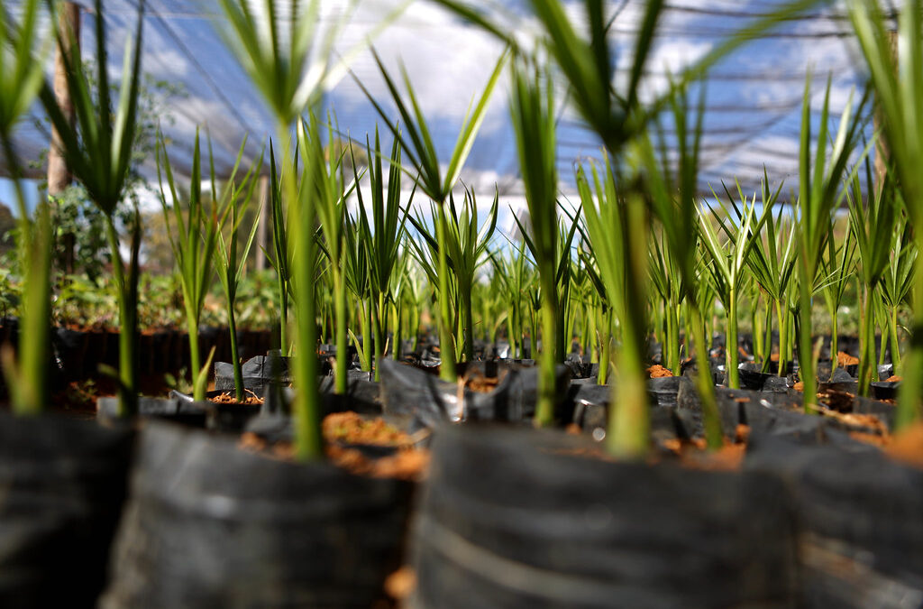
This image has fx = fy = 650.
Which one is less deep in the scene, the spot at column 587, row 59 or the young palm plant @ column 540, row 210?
The spot at column 587, row 59
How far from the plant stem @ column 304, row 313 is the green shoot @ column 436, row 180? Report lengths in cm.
17.3 centimetres
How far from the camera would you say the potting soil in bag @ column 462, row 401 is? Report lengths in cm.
43.1 centimetres
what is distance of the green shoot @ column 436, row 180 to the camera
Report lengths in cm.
44.5 centimetres
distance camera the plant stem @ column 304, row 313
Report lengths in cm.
30.9 centimetres
